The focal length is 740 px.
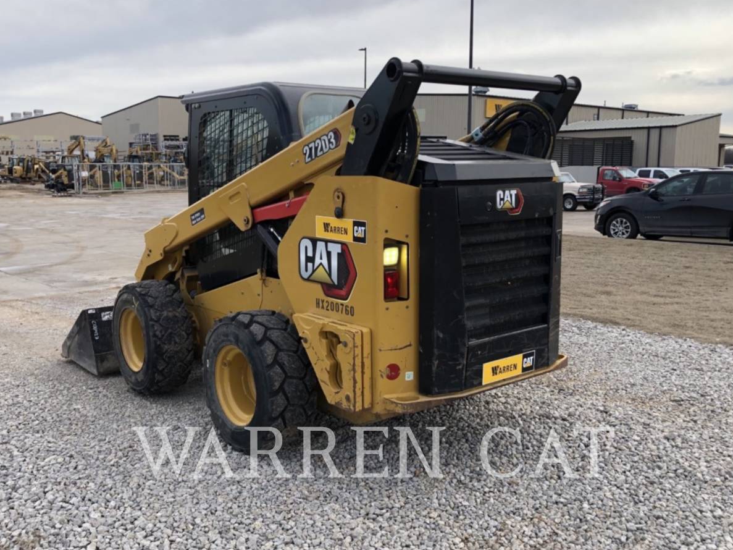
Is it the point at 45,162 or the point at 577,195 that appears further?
the point at 45,162

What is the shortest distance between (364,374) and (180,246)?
240cm

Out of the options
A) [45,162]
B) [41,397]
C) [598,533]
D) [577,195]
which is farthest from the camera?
[45,162]

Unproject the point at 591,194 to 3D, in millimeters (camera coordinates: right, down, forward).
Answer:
(8307, -2978, 27570)

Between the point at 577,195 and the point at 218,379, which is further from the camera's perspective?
the point at 577,195

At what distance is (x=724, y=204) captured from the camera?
14780 millimetres

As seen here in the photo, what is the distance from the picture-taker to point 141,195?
41074 mm

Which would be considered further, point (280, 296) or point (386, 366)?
point (280, 296)

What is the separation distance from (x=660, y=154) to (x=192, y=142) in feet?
136

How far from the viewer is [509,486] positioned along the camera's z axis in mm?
4160

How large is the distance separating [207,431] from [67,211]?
86.5ft

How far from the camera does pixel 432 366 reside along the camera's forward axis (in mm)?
3904

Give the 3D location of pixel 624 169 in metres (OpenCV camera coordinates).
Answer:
(9.86, -4.02, 28.52)

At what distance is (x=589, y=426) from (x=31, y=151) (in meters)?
66.5

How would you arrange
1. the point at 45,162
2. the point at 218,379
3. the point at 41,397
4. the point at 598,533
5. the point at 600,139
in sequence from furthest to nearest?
the point at 45,162
the point at 600,139
the point at 41,397
the point at 218,379
the point at 598,533

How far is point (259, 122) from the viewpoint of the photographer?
4.90m

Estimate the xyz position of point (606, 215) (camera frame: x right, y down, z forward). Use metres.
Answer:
(5.39, -1.34, 16.78)

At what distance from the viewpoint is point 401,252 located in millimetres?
3824

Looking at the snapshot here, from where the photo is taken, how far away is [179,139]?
58715 millimetres

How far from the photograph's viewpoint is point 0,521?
3.73 meters

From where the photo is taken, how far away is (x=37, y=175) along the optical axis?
166ft

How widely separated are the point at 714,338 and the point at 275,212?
5.08 meters

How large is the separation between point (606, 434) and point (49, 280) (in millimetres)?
9622
